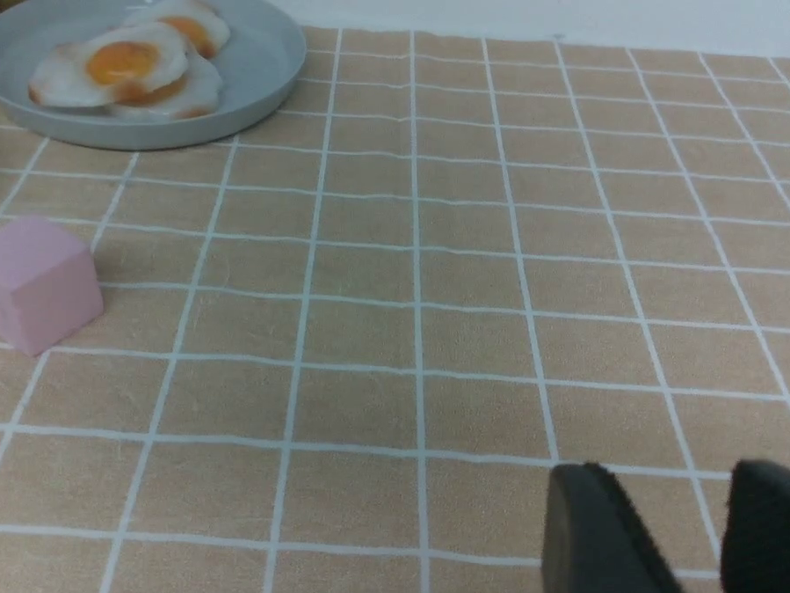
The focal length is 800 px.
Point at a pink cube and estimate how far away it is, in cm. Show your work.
Pixel: (30, 281)
Endpoints: (2, 228), (68, 336)
Apparent size = sqrt((68 - 2)^2 + (336 - 228)^2) = 127 px
True size: about 4.7 cm
Distance from the camera = focal length * true size / apparent size = 800 * 4.7 / 127 = 29.6 cm
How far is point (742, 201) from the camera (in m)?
0.41
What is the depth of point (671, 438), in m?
0.29
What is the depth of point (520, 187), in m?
0.41
